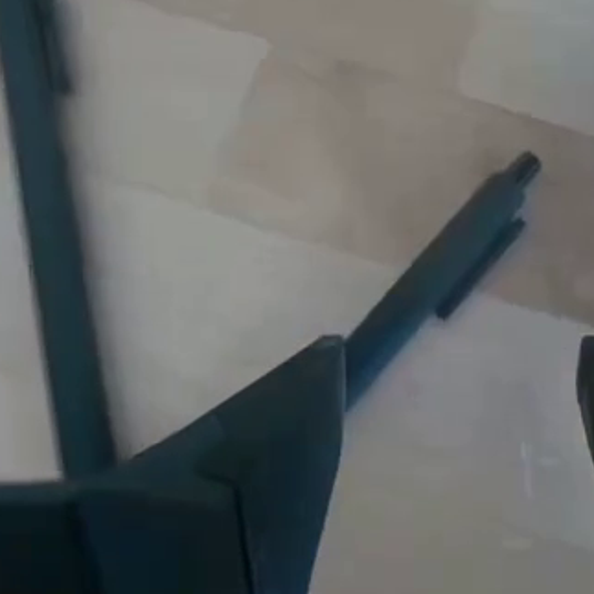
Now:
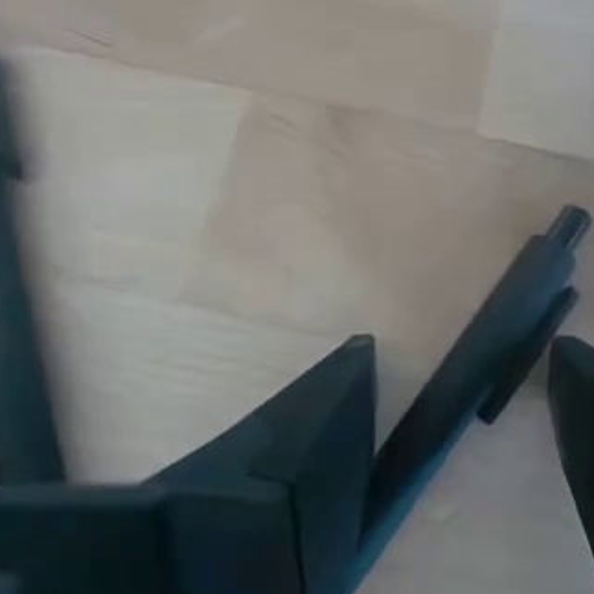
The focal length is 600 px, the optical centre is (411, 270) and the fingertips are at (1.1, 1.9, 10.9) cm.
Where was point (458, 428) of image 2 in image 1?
[417, 321]
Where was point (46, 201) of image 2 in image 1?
[91, 113]
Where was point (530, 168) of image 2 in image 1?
[496, 121]
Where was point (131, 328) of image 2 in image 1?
[157, 221]
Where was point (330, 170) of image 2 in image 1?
[330, 109]
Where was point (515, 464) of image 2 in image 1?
[465, 352]
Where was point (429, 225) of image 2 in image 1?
[407, 159]
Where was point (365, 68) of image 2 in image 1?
[367, 32]
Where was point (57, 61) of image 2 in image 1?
[106, 0]
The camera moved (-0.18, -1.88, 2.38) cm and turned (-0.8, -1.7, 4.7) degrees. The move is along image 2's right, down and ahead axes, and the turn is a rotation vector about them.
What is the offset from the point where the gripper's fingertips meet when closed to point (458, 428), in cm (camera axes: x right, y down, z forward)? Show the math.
In image 1: (417, 321)
Lens distortion: small
With the camera's turn undone = (417, 321) rotated by (0.8, 1.7, -4.7) degrees = (439, 311)
Disparity in y = 311 - 428 = -117 px
Pixels from centre = 311 - 270 = 41 px
Depth = (focal length · move down - pixels from centre · move ahead) / disparity = (600 · (-1.88) - 41 · 2.38) / (-117) = (-1128 - 97.58) / (-117) = -1225.58 / (-117) = 10.5 cm
Right of the camera = (x - centre x) · depth / focal length = (458 - 411) · 10.5 / 600 = 0.8 cm
Down from the camera = (y - centre y) · depth / focal length = (428 - 270) · 10.5 / 600 = 2.8 cm
Offset = (right, down, depth) - fingertips = (0.8, 2.8, 10.5) - (1.1, 1.9, 10.9) = (-0.3, 0.9, -0.4) cm
Between the fingers? yes
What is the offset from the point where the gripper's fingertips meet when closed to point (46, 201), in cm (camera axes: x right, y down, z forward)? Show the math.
In image 1: (91, 113)
Lens distortion: small
With the camera's turn undone = (91, 113) rotated by (0.8, 1.7, -4.7) degrees = (101, 132)
Disparity in y = 132 - 201 = -69 px
Pixels from centre = 132 - 270 = -138 px
Depth = (focal length · move down - pixels from centre · move ahead) / disparity = (600 · (-1.88) - (-138) · 2.38) / (-69) = (-1128 - (-328.44)) / (-69) = -799.56 / (-69) = 11.6 cm
Right of the camera = (x - centre x) · depth / focal length = (46 - 411) · 11.6 / 600 = -7.1 cm
Down from the camera = (y - centre y) · depth / focal length = (201 - 270) · 11.6 / 600 = -1.3 cm
Offset = (right, down, depth) - fingertips = (-7.1, -1.3, 11.6) - (1.1, 1.9, 10.9) = (-8.2, -3.2, 0.7) cm
Between the fingers? no
